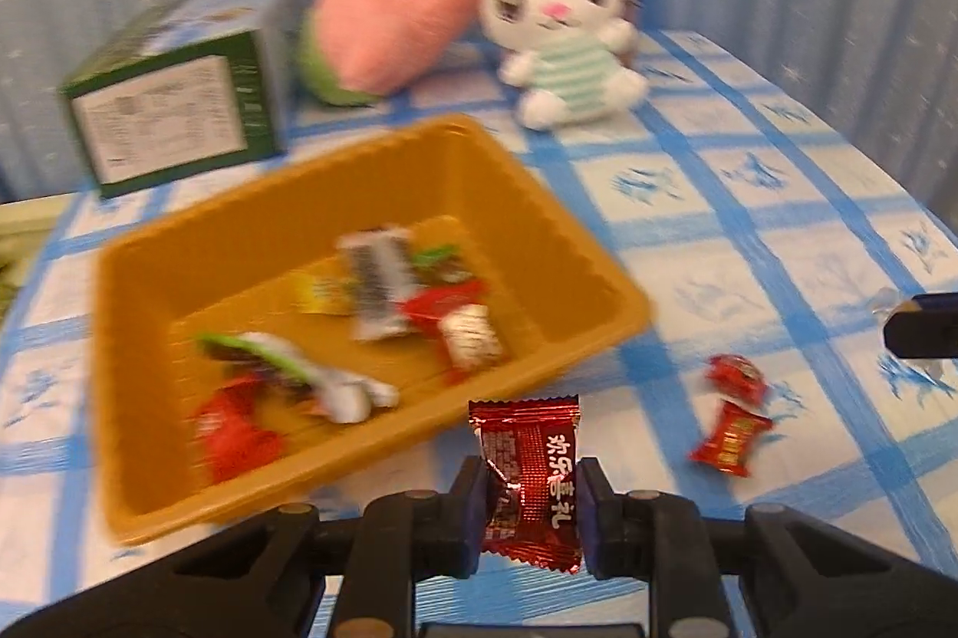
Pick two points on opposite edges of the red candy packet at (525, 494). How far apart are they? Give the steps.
Physical size ≈ 4.5 cm
Opposite edges: (524, 399), (526, 563)
Size in pixels = √((526 - 524)² + (563 - 399)²) = 164 px
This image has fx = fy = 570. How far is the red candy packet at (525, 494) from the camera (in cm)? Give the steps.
Depth = focal length × physical size / size in pixels = 570 × 4.5 / 164 = 15.6 cm
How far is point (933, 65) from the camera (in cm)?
72.2
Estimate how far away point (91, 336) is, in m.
0.242
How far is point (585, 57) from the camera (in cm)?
45.4
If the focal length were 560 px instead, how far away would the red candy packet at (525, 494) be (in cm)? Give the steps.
Depth = focal length × physical size / size in pixels = 560 × 4.5 / 164 = 15.4 cm
